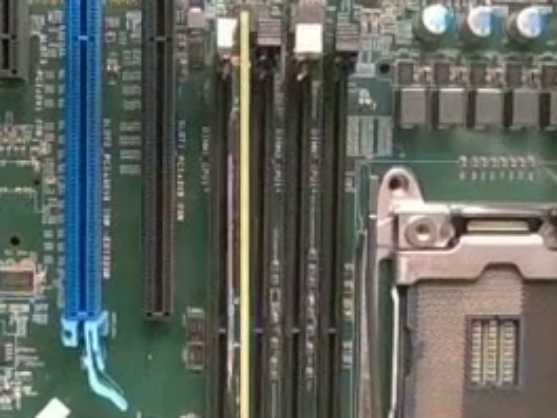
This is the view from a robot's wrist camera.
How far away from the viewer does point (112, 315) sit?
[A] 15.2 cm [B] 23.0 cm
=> [B]
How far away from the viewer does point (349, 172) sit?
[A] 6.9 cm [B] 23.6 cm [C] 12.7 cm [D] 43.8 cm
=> [B]
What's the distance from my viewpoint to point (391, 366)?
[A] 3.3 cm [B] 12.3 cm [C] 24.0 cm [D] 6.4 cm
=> [C]
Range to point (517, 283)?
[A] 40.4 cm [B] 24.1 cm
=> [B]
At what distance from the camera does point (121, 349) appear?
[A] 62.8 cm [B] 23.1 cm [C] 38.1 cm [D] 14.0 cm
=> [B]
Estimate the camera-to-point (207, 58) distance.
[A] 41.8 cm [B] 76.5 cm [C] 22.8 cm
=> [C]
